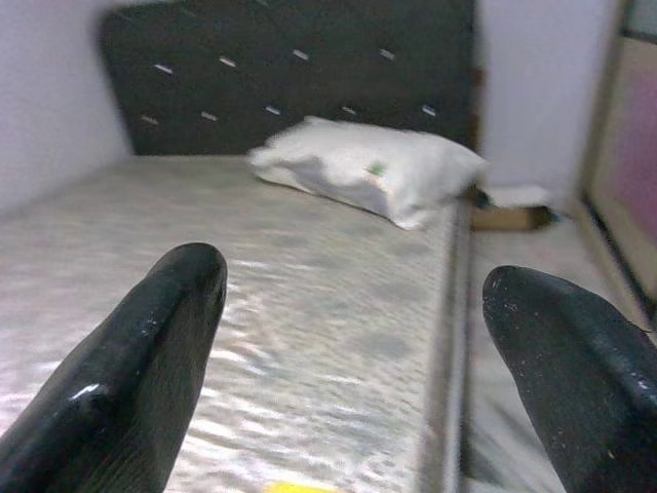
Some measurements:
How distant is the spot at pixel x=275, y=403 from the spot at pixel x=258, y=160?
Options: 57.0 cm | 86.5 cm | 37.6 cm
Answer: 86.5 cm
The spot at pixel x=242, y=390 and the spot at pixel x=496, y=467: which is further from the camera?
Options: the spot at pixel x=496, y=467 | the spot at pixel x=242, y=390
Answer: the spot at pixel x=496, y=467
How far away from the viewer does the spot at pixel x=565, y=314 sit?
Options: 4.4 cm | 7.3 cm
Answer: 7.3 cm
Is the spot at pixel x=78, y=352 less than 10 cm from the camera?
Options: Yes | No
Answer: Yes
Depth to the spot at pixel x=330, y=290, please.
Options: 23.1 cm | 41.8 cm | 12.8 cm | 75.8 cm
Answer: 75.8 cm
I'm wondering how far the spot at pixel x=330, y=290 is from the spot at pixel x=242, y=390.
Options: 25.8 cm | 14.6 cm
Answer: 25.8 cm
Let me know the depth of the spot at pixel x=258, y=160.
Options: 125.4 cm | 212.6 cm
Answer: 125.4 cm
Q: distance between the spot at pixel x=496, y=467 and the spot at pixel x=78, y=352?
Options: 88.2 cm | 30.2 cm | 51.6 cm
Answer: 88.2 cm
